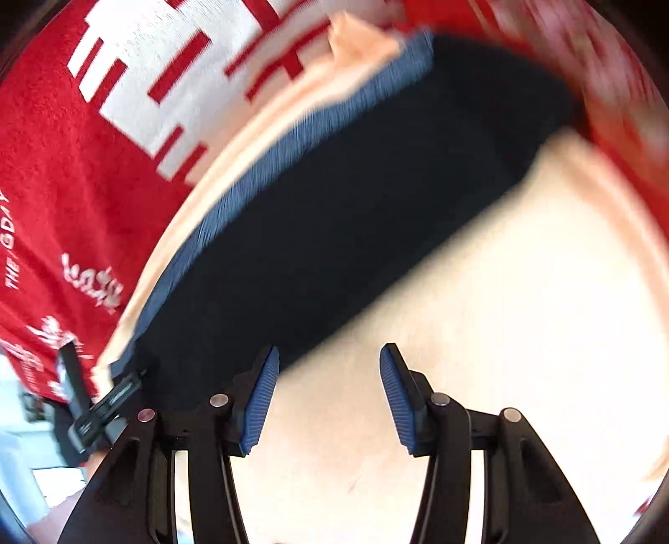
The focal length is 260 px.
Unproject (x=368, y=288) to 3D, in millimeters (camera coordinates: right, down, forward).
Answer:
(23, 3, 155)

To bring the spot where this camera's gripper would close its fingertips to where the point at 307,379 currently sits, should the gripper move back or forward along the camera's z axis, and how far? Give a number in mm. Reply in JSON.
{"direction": "forward", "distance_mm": 40}

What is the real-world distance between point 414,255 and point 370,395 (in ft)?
0.287

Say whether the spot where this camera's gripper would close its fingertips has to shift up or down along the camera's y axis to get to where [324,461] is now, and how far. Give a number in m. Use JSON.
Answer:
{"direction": "down", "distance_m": 0.093}

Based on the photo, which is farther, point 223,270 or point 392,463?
point 223,270

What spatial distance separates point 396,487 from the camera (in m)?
0.131

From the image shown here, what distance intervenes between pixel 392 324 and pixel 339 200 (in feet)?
0.290

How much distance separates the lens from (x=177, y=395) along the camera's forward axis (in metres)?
0.227

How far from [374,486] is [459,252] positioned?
164mm

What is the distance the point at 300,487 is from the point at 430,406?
0.170 metres

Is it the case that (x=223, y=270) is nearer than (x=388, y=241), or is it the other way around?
(x=388, y=241)

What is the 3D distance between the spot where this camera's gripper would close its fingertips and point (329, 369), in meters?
0.038

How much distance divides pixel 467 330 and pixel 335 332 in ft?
0.264

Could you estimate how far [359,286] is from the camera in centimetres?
15.8

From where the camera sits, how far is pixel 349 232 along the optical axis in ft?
0.538

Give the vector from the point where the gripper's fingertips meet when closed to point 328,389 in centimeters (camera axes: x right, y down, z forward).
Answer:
(-0.2, 3.3, 3.2)

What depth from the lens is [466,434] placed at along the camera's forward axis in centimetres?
5.6

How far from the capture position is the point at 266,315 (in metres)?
0.189

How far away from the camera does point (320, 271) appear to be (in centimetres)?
17.1

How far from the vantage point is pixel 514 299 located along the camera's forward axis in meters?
0.114

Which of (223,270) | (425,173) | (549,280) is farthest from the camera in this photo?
(223,270)

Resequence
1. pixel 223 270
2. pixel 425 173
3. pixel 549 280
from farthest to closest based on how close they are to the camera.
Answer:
pixel 223 270 → pixel 425 173 → pixel 549 280

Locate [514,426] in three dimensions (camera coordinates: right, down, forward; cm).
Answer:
(5.7, 4.4, 5.5)

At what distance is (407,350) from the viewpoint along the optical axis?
0.139 meters

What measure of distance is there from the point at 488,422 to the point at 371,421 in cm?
9.4

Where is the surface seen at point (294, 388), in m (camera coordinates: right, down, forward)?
(-0.025, 0.075, 0.174)
